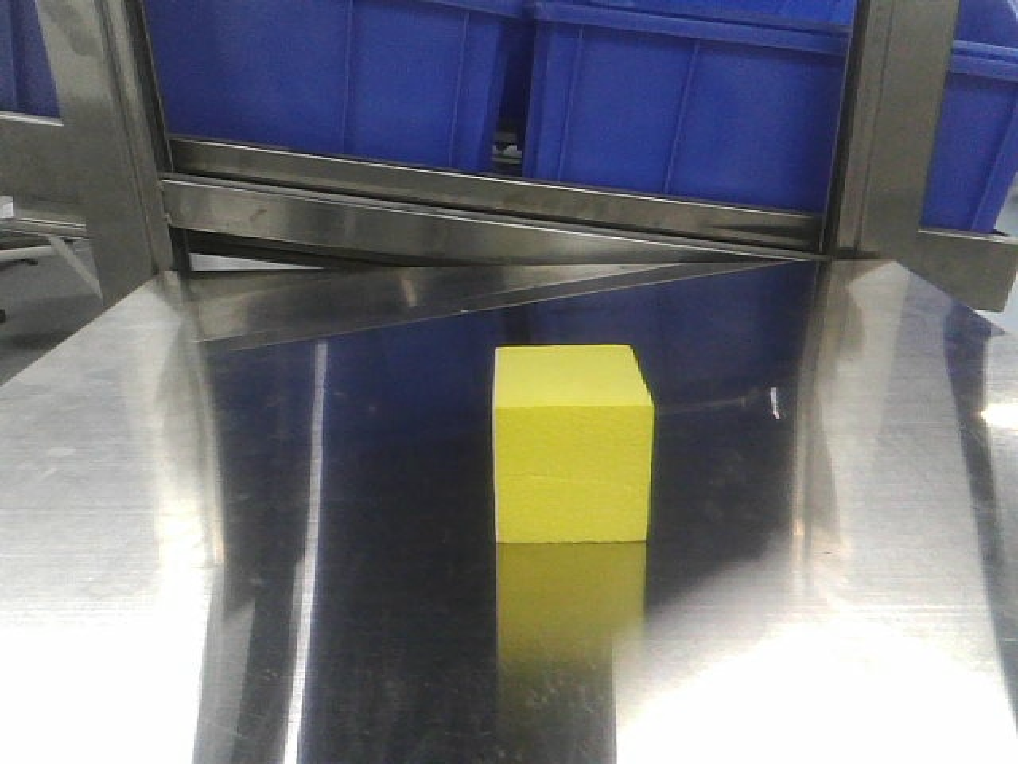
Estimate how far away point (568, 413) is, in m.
0.287
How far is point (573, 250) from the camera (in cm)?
67.5
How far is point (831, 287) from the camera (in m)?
0.686
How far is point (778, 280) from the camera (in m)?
0.771
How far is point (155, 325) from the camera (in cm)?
68.3
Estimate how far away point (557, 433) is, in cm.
29.0
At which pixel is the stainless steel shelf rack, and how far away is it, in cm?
(120, 234), 65.6 cm
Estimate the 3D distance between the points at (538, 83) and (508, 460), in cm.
51.9
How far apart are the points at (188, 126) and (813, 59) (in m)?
0.566
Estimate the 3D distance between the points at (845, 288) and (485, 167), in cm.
35.1
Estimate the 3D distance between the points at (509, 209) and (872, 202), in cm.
30.5
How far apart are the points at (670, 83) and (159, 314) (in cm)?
49.3
